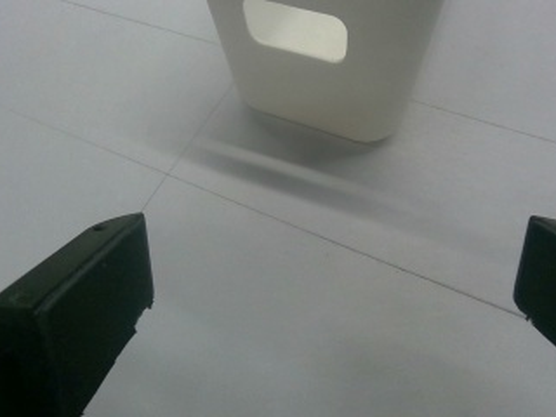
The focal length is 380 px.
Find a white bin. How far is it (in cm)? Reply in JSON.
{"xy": [324, 56], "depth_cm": 14.7}
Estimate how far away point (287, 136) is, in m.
0.20
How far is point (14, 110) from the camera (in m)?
0.22
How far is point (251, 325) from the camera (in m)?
0.15
